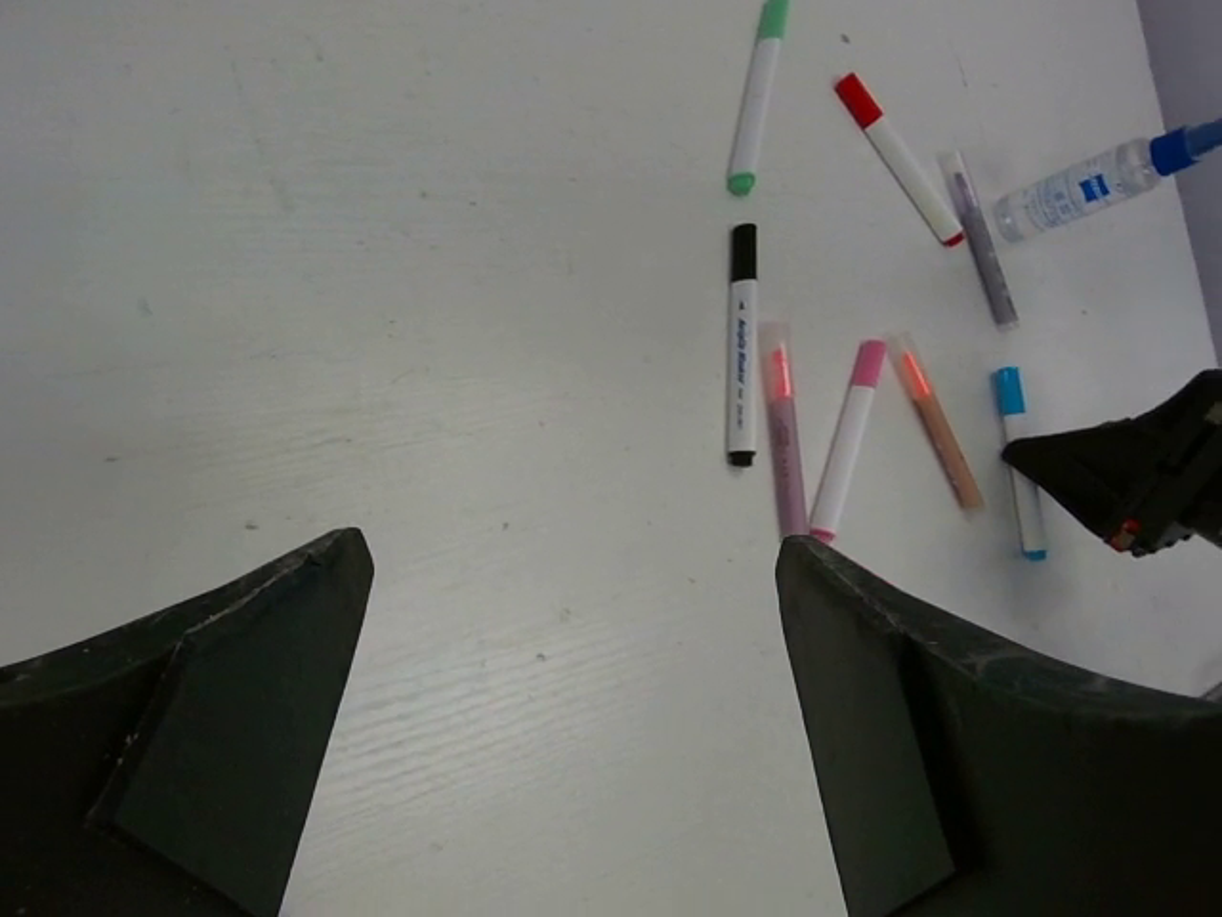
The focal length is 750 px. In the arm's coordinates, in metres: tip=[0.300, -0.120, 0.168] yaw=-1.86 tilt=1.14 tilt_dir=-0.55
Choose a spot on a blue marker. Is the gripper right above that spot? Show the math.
Blue marker: pixel (1012, 405)
Where the gripper would land: (382, 575)
Error right in the picture ≈ 0.375 m
Error up in the picture ≈ 0.113 m
Picture right, in the arm's axes = (cos(yaw), sin(yaw)) = (cos(-1.86), sin(-1.86)) = (-0.285, -0.958)
Picture up, in the arm's axes = (-sin(yaw), cos(yaw)) = (0.958, -0.285)
Move = error right × picture right + error up × picture up = 0.375 × (-0.285, -0.958) + 0.113 × (0.958, -0.285) = (0.001, -0.391) m
Target = tip + move = (0.300, -0.120) + (0.001, -0.391) = (0.301, -0.511) m
Distance to move = √(0.001² + (-0.391)²) = 0.391 m
Lined up (within 0.02 m)? 0.391 ≥ 0.02, so no
